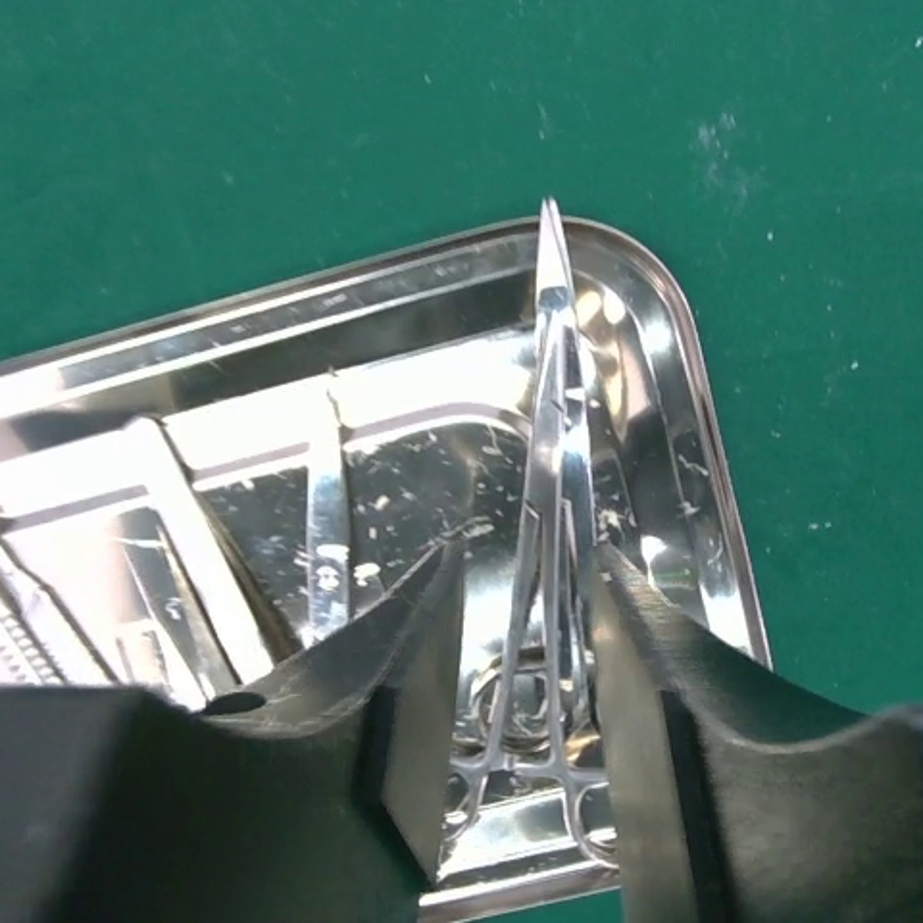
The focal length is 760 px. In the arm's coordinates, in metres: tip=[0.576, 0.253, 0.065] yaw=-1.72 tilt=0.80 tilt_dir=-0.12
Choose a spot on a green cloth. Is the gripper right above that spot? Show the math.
Green cloth: at (883, 191)
Where the gripper would land: (532, 539)
Error right in the picture ≈ 0.082 m
Error up in the picture ≈ 0.081 m
Picture right, in the arm's axes = (cos(yaw), sin(yaw)) = (cos(-1.72), sin(-1.72)) = (-0.149, -0.989)
Picture up, in the arm's axes = (-sin(yaw), cos(yaw)) = (0.989, -0.149)
Move = error right × picture right + error up × picture up = 0.082 × (-0.149, -0.989) + 0.081 × (0.989, -0.149) = (0.068, -0.093) m
Target = tip + move = (0.576, 0.253) + (0.068, -0.093) = (0.644, 0.160) m
Length of the move = √(0.068² + (-0.093)²) = 0.115 m
Lined up (within 0.02 m)? 0.115 ≥ 0.02, so no
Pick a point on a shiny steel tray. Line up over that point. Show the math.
Shiny steel tray: at (118, 475)
Where the gripper would land: (532, 539)
Error right in the picture ≈ -0.102 m
Error up in the picture ≈ 0.015 m
Picture right, in the arm's axes = (cos(yaw), sin(yaw)) = (cos(-1.72), sin(-1.72)) = (-0.149, -0.989)
Picture up, in the arm's axes = (-sin(yaw), cos(yaw)) = (0.989, -0.149)
Move = error right × picture right + error up × picture up = -0.102 × (-0.149, -0.989) + 0.015 × (0.989, -0.149) = (0.030, 0.099) m
Target = tip + move = (0.576, 0.253) + (0.030, 0.099) = (0.606, 0.352) m
Length of the move = √(0.030² + 0.099²) = 0.103 m
Already lined up (within 0.02 m)? 0.103 ≥ 0.02, so no
